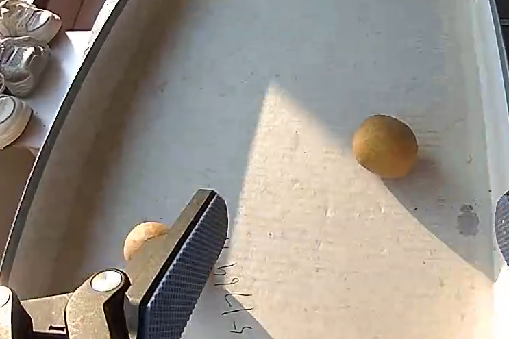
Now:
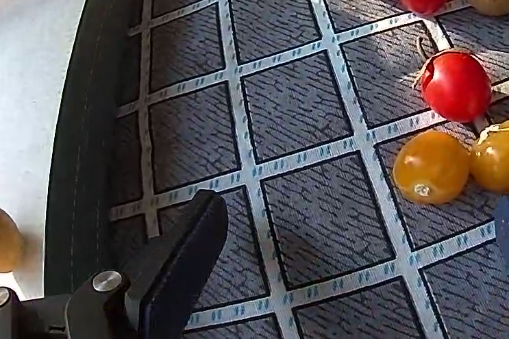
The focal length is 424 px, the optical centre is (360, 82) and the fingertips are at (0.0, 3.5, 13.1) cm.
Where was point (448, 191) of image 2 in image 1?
out of view
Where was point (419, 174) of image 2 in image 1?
out of view
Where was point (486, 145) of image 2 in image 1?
out of view
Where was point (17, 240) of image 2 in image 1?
[413, 154]
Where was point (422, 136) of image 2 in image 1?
out of view
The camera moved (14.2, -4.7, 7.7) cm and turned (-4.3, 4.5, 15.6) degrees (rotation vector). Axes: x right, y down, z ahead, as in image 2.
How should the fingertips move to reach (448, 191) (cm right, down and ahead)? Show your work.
Match in image 1: out of view, so can't triangulate
Depth ~ 11.5 cm
Right of the camera ~ 2.5 cm
Down from the camera ~ 3.1 cm
From the fingertips = (right, down, depth) - fingertips = (2.5, 3.1, 11.5) - (0.0, 3.5, 13.1) = (2.5, -0.4, -1.6) cm
Would the fingertips close on that exact spot? maybe
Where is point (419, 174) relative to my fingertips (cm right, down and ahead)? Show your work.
Match in image 1: out of view, so can't triangulate
Depth ~ 11.5 cm
Right of the camera = (x - centre x) * depth / focal length = (419 - 360) * 11.5 / 424 = 1.6 cm
Down from the camera = (y - centre y) * depth / focal length = (174 - 82) * 11.5 / 424 = 2.5 cm
From the fingertips = (right, down, depth) - fingertips = (1.6, 2.5, 11.5) - (0.0, 3.5, 13.1) = (1.6, -1.0, -1.6) cm
Would the fingertips close on that exact spot? maybe
